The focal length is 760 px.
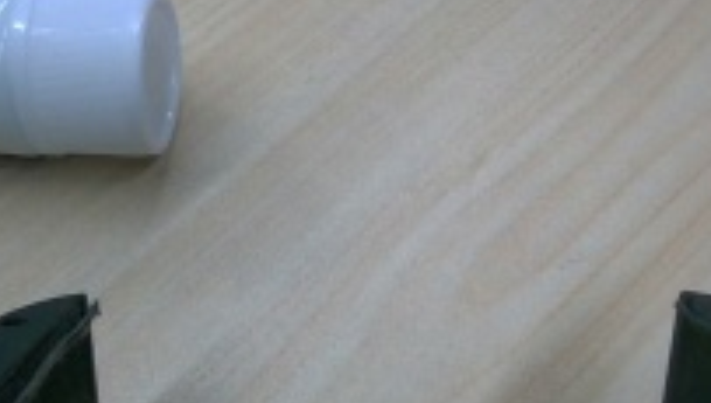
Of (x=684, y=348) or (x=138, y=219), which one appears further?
(x=138, y=219)

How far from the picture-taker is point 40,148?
4.71 inches

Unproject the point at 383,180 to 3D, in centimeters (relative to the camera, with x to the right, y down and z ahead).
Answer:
(0.5, -0.3, 13.1)

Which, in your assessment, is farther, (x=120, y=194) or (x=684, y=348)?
(x=120, y=194)

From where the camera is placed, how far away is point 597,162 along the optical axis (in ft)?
0.44

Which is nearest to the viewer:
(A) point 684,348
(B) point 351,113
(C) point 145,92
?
(A) point 684,348

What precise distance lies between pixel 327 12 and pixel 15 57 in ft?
0.20

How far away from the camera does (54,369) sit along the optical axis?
3.06 inches

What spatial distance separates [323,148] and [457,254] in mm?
30

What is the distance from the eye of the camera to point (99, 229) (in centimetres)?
12.5

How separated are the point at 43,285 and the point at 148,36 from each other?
0.04 m

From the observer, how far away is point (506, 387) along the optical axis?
0.11 metres

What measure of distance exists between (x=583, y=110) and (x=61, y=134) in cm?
8.9

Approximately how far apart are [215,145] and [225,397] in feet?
0.15

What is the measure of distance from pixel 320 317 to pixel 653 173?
2.45 inches

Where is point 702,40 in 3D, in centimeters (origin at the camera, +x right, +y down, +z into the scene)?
(6.4, -3.0, 14.7)

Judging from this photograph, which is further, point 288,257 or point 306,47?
point 306,47

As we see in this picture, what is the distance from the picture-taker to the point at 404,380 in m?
0.11

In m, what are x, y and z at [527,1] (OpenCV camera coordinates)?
(0.033, -0.038, 0.151)

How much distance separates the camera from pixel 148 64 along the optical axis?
0.12m

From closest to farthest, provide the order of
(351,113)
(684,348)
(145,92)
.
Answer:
1. (684,348)
2. (145,92)
3. (351,113)

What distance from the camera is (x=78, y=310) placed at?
8.7 cm

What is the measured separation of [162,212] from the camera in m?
0.13
